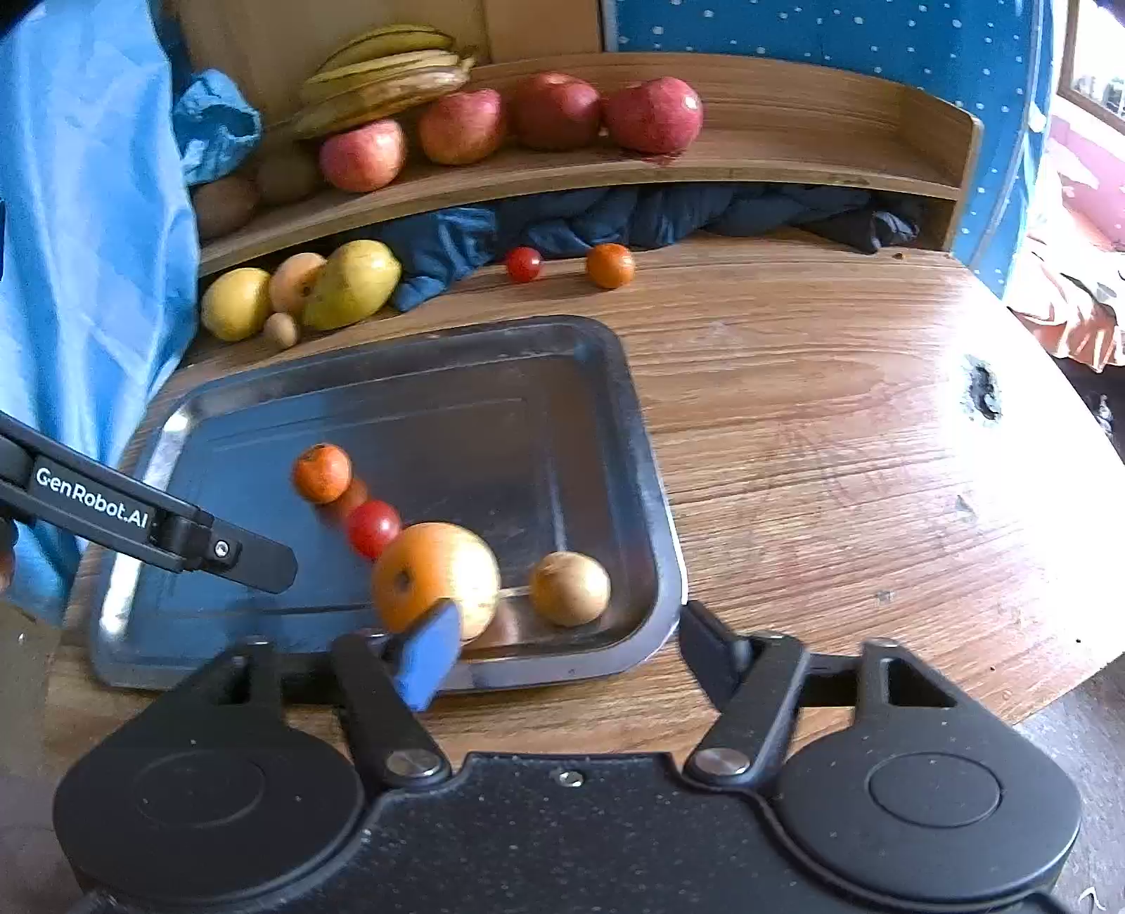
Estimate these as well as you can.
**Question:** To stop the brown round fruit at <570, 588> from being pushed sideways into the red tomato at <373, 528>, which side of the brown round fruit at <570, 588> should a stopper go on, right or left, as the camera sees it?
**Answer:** left

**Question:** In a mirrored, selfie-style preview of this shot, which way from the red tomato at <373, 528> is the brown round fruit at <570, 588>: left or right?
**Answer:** left

